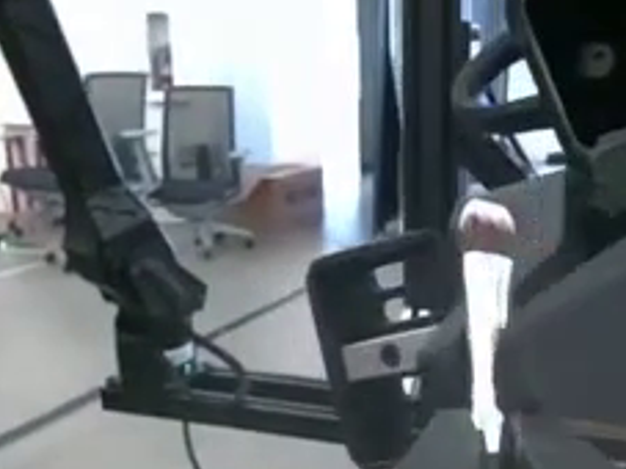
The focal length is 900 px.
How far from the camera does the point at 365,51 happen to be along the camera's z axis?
16.828 ft

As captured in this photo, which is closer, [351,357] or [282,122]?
[351,357]

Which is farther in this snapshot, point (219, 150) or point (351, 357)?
point (219, 150)

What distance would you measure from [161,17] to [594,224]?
511.9 centimetres

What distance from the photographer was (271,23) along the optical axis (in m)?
5.14

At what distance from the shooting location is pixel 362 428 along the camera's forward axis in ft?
0.74

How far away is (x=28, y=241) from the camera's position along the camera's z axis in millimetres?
5188

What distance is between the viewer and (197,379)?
28.15 inches

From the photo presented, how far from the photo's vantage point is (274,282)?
419.4cm

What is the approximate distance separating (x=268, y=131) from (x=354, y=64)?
24.17 inches

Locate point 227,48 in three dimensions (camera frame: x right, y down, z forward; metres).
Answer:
(-0.455, -1.020, 5.132)

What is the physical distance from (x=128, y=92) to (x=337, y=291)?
4736mm

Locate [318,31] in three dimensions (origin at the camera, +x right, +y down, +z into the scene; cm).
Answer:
(4.7, -112.8, 515.9)

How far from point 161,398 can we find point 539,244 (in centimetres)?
57.2

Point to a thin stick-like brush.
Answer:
(489, 282)

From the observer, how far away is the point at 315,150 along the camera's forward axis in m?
5.23

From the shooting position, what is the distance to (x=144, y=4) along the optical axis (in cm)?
507.4

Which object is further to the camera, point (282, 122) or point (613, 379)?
point (282, 122)
